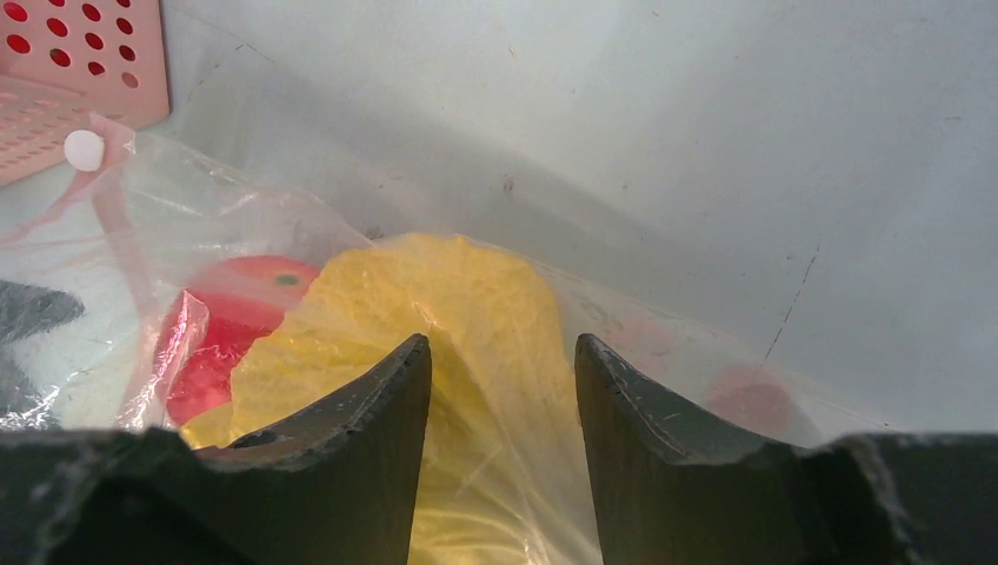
[request] Sharing only one half of the picture, right or left, which half would mostly leave out the red fruit @ (251, 287)? Format: JSON
[reply] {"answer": "right"}
[request] If the photo were rotated a quarter turn clockwise, would the pink slatted basket @ (81, 50) end up nearer the top or bottom? Format: JSON
[reply] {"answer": "top"}
[request] Suppose the planner mirrors the frame horizontally. Which side, left or right, holds the red fruit @ (251, 287)? Format: JSON
[reply] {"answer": "right"}
[request] Suppose two copies of the pink slatted basket @ (81, 50) slid sideways at the same speed in opposite directions. Which way, left or right, is the one that exits the photo last going? Format: JSON
[reply] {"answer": "right"}
